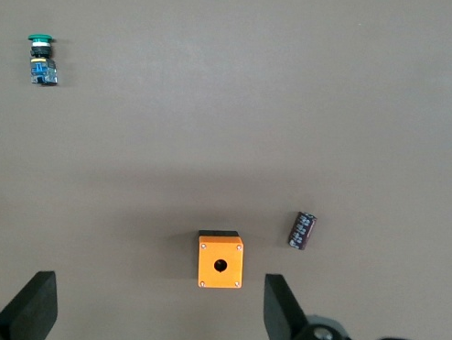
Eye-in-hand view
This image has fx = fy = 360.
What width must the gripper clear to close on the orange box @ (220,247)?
roughly 7.3 centimetres
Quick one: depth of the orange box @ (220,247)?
roughly 58.7 centimetres
